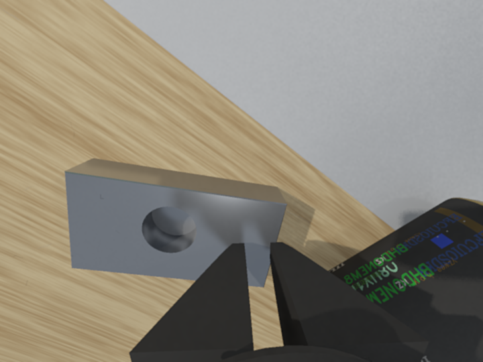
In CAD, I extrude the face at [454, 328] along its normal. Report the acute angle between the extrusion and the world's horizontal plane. 58 degrees
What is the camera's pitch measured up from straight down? 20 degrees
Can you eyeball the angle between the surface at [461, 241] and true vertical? 18 degrees
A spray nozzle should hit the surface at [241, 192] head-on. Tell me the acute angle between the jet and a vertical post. 90 degrees
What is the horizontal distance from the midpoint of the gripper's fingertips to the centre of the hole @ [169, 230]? 45 millimetres
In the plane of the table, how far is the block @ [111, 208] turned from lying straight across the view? 11 degrees
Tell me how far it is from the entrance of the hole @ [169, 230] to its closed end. 16 millimetres
